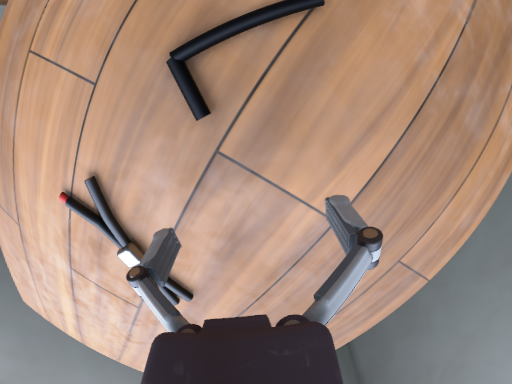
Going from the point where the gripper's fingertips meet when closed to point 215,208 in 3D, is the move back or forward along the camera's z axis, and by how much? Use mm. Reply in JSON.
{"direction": "forward", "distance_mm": 53}

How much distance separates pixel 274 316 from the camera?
10.04 inches

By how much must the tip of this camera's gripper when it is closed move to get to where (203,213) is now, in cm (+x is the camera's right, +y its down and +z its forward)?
(-4.0, 0.0, 5.5)

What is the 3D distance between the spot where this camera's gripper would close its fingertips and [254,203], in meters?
0.052

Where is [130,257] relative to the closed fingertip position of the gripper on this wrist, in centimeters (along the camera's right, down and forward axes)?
(-11.9, 4.6, 5.7)

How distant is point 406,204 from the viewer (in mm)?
183

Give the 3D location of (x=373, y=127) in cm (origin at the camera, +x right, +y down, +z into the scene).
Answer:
(9.3, -5.1, 15.1)

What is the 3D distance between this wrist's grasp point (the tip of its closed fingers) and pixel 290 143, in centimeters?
6.9

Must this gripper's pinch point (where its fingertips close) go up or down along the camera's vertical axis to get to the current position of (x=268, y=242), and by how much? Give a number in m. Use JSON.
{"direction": "down", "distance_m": 0.028}

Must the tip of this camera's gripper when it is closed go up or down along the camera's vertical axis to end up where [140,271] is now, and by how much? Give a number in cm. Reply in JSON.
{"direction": "down", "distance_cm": 2.1}

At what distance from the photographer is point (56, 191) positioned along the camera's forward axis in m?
0.171

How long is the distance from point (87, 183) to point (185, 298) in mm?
160

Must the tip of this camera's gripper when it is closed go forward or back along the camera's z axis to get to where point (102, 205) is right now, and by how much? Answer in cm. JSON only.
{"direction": "forward", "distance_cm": 4.0}

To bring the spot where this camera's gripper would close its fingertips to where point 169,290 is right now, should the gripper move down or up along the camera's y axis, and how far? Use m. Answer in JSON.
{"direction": "down", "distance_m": 0.095}

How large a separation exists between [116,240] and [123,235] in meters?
0.011

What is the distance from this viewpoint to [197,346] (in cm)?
4.8

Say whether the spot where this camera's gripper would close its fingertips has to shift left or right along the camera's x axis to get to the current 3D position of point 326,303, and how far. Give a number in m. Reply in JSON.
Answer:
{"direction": "right", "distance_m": 0.028}

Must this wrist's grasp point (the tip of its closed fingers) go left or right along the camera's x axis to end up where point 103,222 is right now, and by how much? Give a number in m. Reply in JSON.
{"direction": "left", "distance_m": 0.147}

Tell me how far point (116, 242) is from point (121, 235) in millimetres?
12

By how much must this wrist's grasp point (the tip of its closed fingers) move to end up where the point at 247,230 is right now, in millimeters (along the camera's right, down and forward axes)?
(-3, 15, 63)
